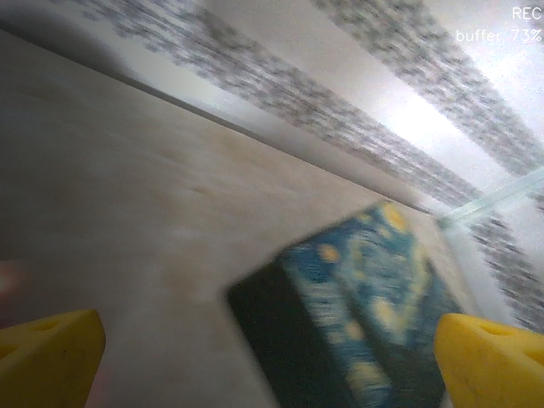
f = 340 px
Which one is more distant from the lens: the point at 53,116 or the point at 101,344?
Ranking the point at 53,116 and the point at 101,344 by depth, the farther comes out as the point at 53,116.
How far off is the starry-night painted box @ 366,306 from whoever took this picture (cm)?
The starry-night painted box @ 366,306 is at a depth of 27.9 cm.
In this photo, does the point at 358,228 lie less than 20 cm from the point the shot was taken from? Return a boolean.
false
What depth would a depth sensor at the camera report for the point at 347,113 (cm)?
In camera coordinates, the point at 347,113 has a depth of 46.7 cm.
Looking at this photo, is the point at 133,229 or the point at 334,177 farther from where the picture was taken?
Of the point at 133,229 and the point at 334,177, the more distant from the viewpoint is the point at 334,177.
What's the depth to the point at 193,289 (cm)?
The z-distance from the camera to the point at 193,289 is 28.4 cm.
